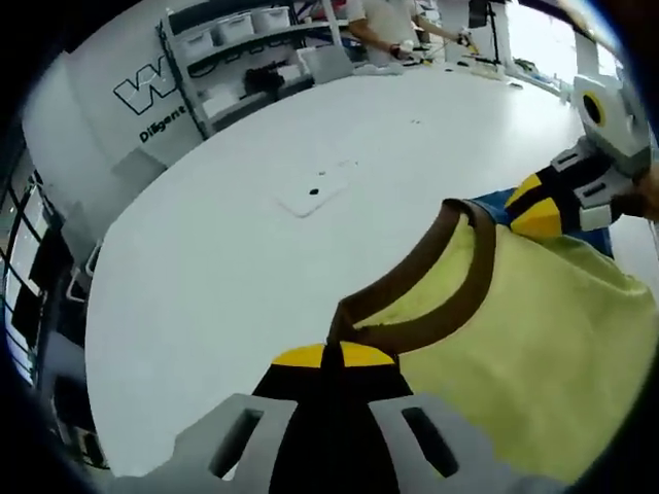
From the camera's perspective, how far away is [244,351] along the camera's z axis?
0.453 feet

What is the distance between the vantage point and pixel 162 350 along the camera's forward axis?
5.79 inches

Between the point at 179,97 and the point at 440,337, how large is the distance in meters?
2.51

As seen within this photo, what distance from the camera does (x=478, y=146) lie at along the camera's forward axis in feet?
0.78

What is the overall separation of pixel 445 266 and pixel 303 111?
0.51 m

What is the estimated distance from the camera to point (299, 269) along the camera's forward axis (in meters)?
0.17

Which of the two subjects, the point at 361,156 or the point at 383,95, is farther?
the point at 383,95

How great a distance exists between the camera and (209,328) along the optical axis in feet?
0.51

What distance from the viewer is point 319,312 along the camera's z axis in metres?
0.15

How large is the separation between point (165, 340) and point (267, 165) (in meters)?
0.27

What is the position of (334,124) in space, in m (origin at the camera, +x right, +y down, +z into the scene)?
(-0.001, -0.230, 0.359)

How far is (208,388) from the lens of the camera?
0.399 feet

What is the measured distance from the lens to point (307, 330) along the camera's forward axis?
0.14m

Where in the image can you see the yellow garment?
[535, 360]

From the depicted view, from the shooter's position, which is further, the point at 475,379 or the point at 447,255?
the point at 447,255

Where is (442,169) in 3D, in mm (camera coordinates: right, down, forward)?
(123, -90, 216)

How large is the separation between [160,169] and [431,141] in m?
1.82

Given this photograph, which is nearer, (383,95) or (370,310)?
(370,310)

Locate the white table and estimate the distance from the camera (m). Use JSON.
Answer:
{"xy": [227, 257], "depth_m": 0.201}
